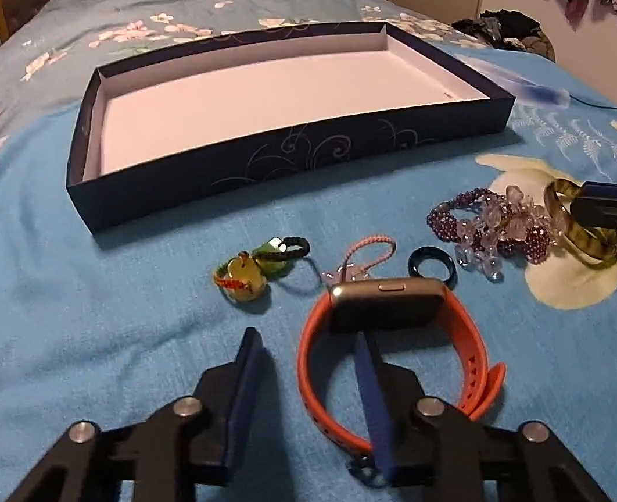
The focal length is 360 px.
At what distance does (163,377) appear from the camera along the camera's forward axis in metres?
0.12

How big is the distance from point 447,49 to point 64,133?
423mm

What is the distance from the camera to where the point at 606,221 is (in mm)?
151

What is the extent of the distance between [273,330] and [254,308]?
1.3cm

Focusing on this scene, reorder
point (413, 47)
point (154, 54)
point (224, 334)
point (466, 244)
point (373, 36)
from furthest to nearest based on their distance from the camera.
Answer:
1. point (373, 36)
2. point (413, 47)
3. point (154, 54)
4. point (466, 244)
5. point (224, 334)

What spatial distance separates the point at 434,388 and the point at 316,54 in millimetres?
318

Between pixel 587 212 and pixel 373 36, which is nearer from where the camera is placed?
pixel 587 212

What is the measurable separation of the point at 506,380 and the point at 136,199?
0.18 metres

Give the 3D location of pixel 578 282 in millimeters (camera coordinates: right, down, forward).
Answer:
(142, 17, 149)

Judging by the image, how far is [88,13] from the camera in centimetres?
91.1

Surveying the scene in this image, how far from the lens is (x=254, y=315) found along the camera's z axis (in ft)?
0.45

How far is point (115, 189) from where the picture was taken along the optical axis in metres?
0.15

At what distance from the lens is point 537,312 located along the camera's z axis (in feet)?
0.45

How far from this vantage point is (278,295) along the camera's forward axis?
5.64 inches

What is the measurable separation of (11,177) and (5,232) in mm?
66

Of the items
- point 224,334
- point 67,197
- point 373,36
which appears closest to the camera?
point 224,334

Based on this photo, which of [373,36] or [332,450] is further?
[373,36]

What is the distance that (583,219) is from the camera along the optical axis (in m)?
0.16

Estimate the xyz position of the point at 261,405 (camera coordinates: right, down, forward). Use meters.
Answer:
(-0.016, 0.052, 0.114)

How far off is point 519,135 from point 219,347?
26.4cm

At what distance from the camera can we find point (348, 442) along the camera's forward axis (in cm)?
9.8

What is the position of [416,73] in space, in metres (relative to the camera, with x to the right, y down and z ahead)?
(0.104, -0.171, 0.303)

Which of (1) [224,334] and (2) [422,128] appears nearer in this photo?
(1) [224,334]
